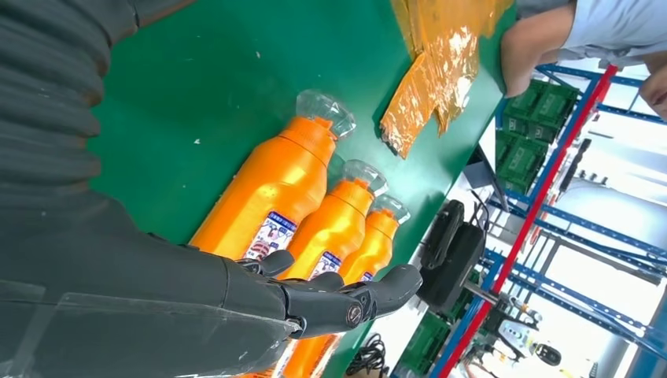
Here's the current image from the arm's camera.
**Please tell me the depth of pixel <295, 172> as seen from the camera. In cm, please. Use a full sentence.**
The camera is separated from pixel <295, 172> by 28.5 cm.

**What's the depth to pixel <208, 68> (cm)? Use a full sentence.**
The image puts pixel <208, 68> at a depth of 25.2 cm.

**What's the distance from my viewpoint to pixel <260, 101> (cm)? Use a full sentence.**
The camera is separated from pixel <260, 101> by 30.0 cm.

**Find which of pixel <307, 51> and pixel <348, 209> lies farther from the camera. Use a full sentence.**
Depth comparison of pixel <307, 51> and pixel <348, 209>: the farther is pixel <348, 209>.

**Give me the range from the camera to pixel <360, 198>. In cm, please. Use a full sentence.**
The distance between the camera and pixel <360, 198> comes out to 40.3 cm.

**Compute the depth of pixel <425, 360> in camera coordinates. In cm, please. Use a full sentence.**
The distance between the camera and pixel <425, 360> comes out to 209.7 cm.

